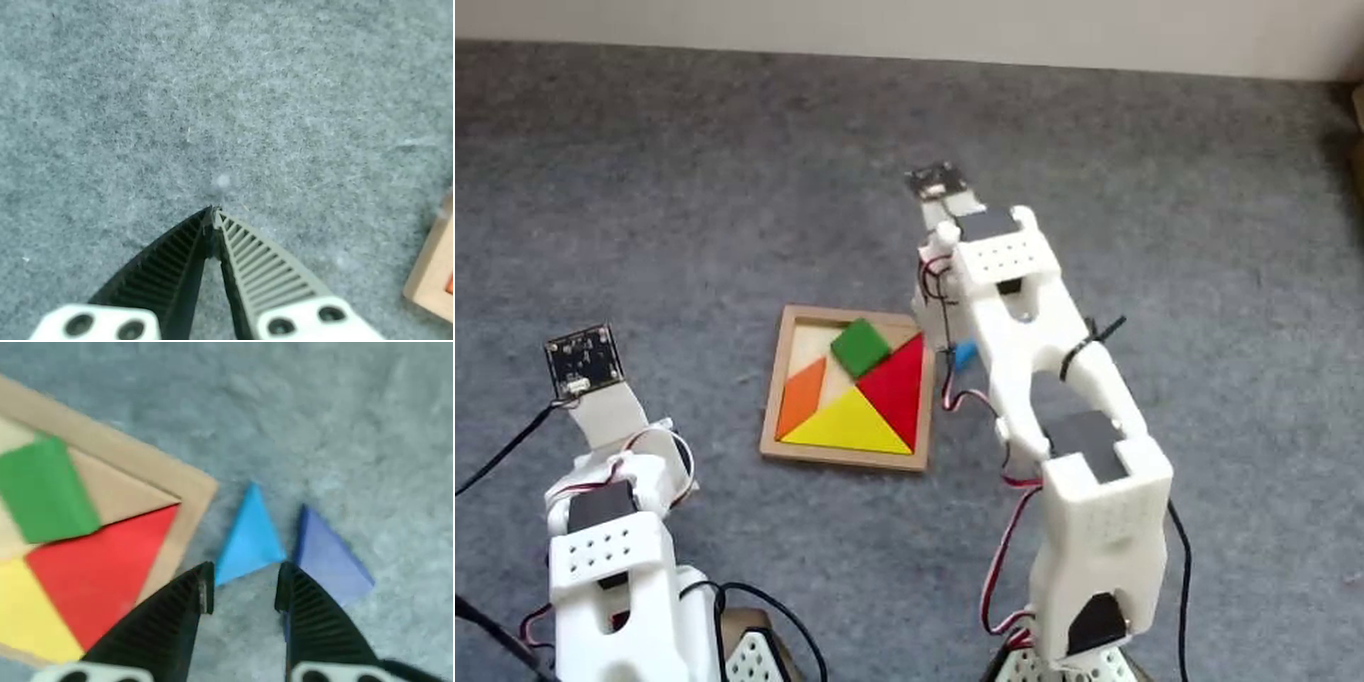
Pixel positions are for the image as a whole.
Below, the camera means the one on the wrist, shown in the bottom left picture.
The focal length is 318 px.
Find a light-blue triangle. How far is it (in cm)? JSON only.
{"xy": [249, 534], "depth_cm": 13.0}
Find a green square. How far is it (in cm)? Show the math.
Position in the image: (46, 487)
Endpoints: (21, 446), (64, 538)
Apparent size = √((64 - 21)² + (538 - 446)²) = 102 px
Real size ≈ 3.6 cm
Distance = focal length × real size / apparent size = 318 × 3.6 / 102 = 11.2 cm
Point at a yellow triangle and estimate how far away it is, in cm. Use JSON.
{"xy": [21, 619], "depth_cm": 14.5}
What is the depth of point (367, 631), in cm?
15.4
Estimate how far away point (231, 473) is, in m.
0.129
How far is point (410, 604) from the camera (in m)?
0.149
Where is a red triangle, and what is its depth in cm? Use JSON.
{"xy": [107, 562], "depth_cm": 13.4}
